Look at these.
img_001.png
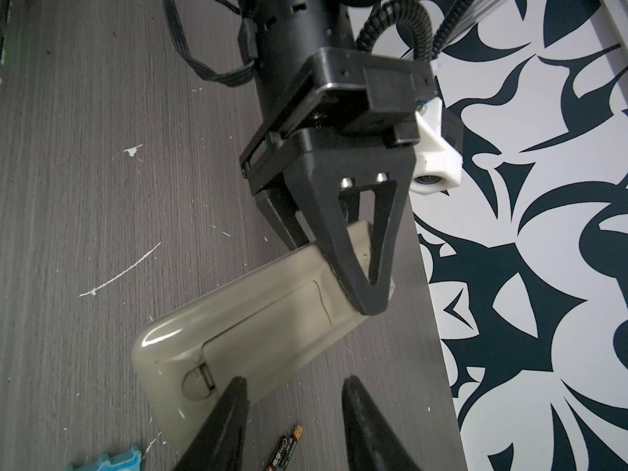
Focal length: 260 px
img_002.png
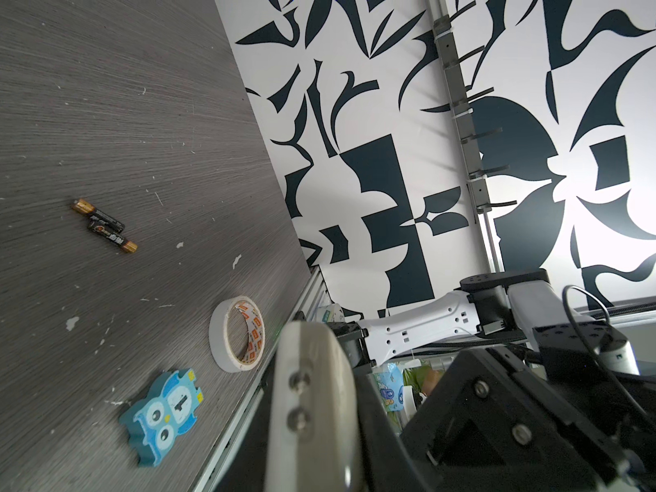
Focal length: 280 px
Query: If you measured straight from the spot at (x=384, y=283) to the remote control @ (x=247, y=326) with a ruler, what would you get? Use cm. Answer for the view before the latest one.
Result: 7.1 centimeters.
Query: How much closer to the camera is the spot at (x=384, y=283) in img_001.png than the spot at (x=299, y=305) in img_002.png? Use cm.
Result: 48.2 centimeters.
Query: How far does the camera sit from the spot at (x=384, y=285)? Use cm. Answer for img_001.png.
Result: 13.7 centimeters.
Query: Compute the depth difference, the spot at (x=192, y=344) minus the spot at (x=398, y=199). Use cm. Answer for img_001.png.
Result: -4.1 centimeters.
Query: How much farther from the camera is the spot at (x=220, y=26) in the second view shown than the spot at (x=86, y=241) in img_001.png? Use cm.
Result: 35.0 centimeters.
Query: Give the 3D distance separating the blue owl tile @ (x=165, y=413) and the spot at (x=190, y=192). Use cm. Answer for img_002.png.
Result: 24.9 centimeters.
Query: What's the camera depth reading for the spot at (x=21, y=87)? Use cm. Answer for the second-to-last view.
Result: 22.0 centimeters.
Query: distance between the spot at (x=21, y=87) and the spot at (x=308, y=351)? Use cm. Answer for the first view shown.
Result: 32.8 centimeters.
